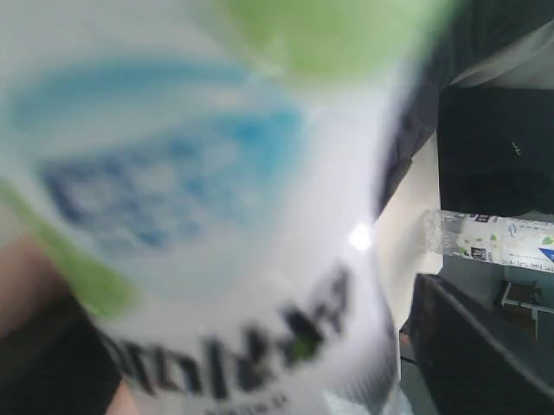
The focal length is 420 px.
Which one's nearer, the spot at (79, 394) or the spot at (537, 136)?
spot at (79, 394)
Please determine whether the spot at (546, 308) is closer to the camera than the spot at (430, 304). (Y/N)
N
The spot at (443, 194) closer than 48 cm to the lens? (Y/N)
N
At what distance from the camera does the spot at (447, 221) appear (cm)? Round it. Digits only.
58
